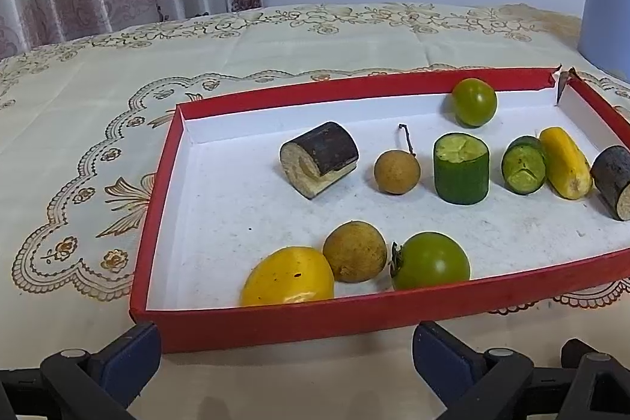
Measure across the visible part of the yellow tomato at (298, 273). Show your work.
Real size ≈ 4.1 cm
Endpoints: (246, 278), (332, 271)
Size in the image = √((332 − 246)² + (278 − 271)²) = 86 px
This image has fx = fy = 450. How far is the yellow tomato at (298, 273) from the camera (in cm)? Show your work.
Distance from the camera = focal length × real size / size in the image = 450 × 4.1 / 86 = 21.5 cm
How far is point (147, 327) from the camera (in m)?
0.119
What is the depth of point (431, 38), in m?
0.463
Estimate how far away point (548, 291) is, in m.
0.191
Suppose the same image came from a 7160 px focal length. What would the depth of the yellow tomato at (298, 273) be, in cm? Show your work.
Distance from the camera = focal length × real size / size in the image = 7160 × 4.1 / 86 = 341.3 cm
